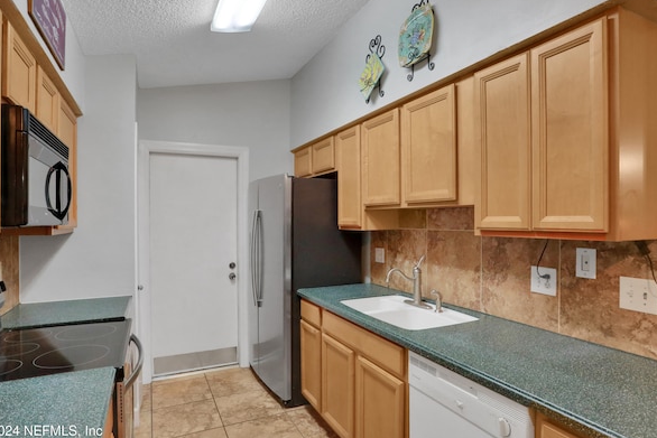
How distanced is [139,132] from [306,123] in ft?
4.52

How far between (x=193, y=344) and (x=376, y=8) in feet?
9.99

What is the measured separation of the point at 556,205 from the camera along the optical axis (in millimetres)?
1418

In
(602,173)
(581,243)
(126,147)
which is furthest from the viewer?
(126,147)

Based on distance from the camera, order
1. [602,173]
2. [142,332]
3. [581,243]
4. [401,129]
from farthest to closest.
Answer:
[142,332], [401,129], [581,243], [602,173]

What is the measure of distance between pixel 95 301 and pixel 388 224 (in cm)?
189

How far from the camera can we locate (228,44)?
9.05ft

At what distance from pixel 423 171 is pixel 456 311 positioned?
30.4 inches

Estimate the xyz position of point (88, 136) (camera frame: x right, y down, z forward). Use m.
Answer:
(-1.52, -0.53, 2.62)

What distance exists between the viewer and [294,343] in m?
2.94

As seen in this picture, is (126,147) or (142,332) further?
(142,332)

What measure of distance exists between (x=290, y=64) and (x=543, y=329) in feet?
8.97

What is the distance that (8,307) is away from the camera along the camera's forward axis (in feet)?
7.48

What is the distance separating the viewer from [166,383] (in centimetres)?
342

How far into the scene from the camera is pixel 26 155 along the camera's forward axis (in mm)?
1349

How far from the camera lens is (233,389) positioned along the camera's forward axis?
329 cm

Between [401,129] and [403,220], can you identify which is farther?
[403,220]

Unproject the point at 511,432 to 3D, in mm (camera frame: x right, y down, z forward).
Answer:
(557, 650, 1236)

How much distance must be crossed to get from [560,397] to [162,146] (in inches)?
129

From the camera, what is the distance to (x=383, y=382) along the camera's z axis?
1926 mm

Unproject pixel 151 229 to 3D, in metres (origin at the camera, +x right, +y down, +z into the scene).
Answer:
(-1.49, 0.08, 3.49)

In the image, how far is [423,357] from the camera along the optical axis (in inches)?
64.5

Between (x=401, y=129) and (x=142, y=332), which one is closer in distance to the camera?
(x=401, y=129)
